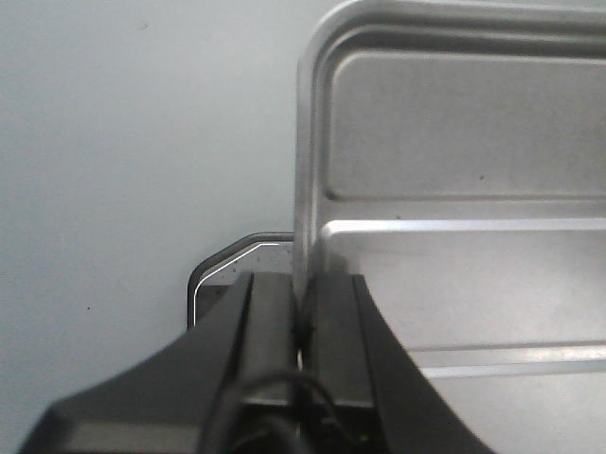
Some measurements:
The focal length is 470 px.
Query: Please tell me the depth of the spot at (215,204) as seen from the camera.
Result: Approx. 93.0 cm.
Query: Depth reading at the spot at (486,421)?
Result: Approx. 15.8 cm.
Query: Give an estimate of the distance between the spot at (402,202) and the spot at (139,288).
Result: Approx. 89.4 cm.
Query: I'd like to know which is nearer the camera: the spot at (109,348) or the spot at (422,409).
Result: The spot at (422,409).
Query: From the camera, how far is the spot at (402,202)?
Result: Approx. 13.5 cm.
Query: Depth reading at the spot at (139,288)?
Result: Approx. 94.4 cm.
Query: Between the spot at (109,348) and the spot at (97,251), how far is it?
Result: Approx. 21.5 cm.
